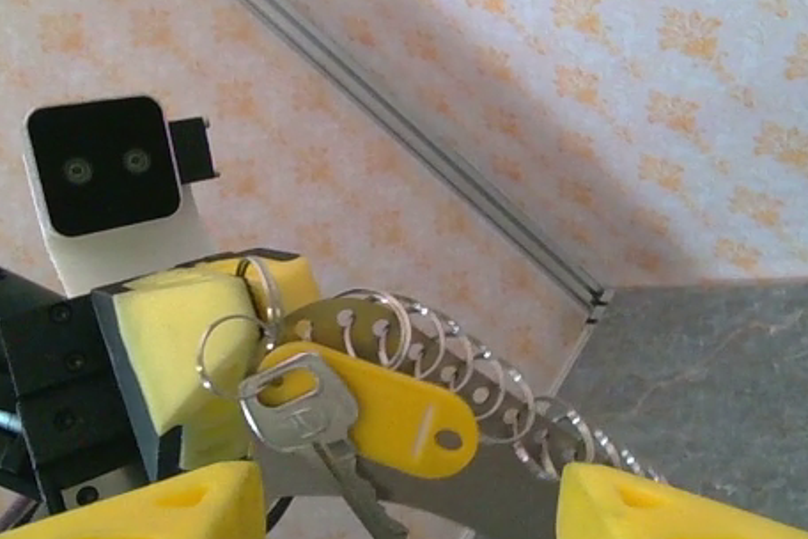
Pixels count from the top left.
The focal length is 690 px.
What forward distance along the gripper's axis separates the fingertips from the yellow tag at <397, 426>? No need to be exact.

0.05 metres

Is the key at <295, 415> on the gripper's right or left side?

left

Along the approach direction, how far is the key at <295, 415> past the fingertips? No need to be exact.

0.05 metres

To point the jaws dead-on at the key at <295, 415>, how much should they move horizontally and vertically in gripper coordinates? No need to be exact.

0.03 metres left, then 0.03 metres down

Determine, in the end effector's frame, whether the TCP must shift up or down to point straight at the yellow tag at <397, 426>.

down

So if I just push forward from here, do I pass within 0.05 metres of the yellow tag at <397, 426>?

yes

